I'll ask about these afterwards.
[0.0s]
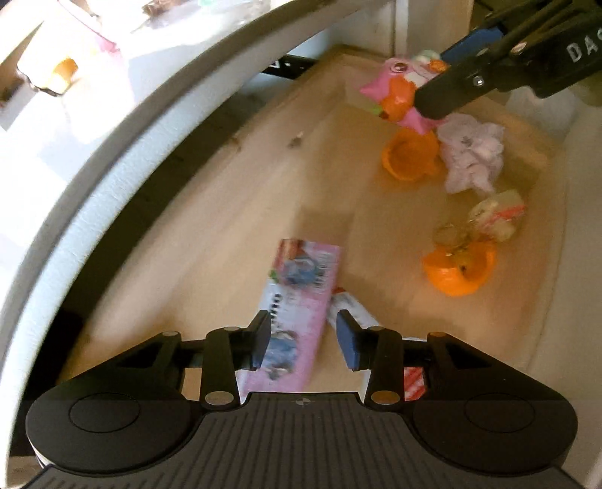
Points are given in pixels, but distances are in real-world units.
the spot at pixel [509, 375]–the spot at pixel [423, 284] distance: 6.2 inches
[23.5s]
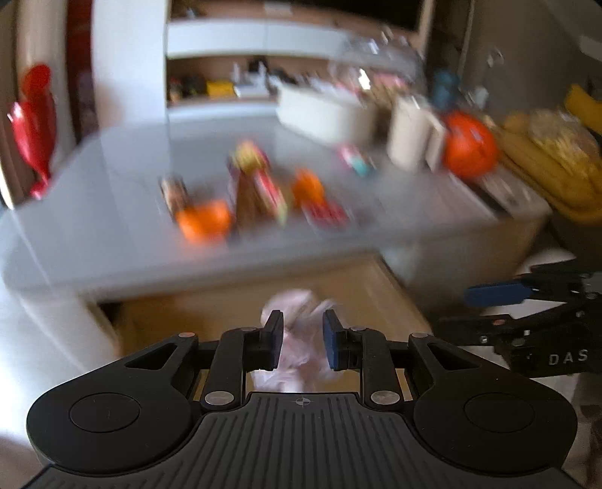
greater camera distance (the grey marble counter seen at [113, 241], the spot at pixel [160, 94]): the spot at pixel [160, 94]
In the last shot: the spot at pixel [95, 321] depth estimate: 9.6 inches
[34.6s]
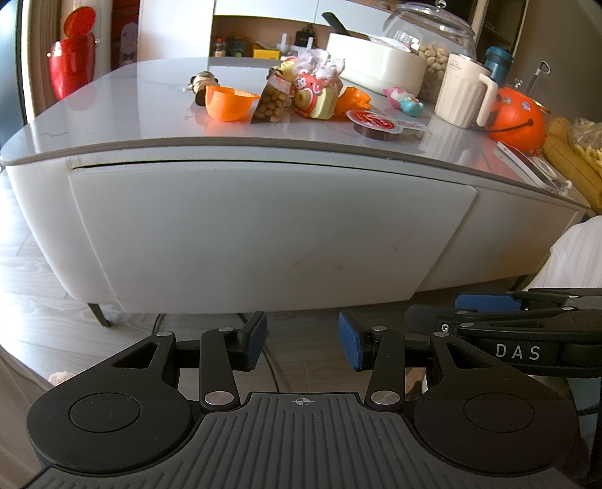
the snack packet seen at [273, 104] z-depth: 9.3 inches
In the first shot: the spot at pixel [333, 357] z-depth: 7.8 inches
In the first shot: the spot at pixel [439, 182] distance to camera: 9.3 inches
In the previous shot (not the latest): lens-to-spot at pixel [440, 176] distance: 19.5 inches
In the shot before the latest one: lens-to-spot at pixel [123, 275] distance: 9.2 inches
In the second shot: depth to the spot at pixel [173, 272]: 9.9 inches
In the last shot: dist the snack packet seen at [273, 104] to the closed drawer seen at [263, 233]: 5.2 inches
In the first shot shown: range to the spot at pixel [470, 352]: 3.0 inches
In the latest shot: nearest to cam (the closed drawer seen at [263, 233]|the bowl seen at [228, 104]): the bowl
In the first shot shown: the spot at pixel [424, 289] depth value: 8.2 inches
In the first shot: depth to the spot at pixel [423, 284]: 8.3 inches
